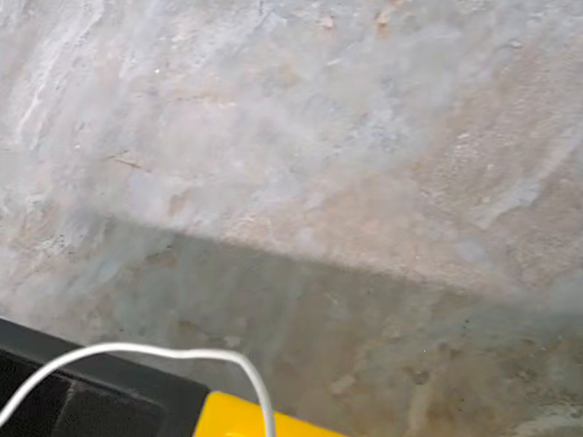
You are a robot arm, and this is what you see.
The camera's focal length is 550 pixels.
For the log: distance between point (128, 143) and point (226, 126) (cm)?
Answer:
6.0
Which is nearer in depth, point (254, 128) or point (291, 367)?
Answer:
point (291, 367)
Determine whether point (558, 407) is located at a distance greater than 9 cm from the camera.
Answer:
Yep
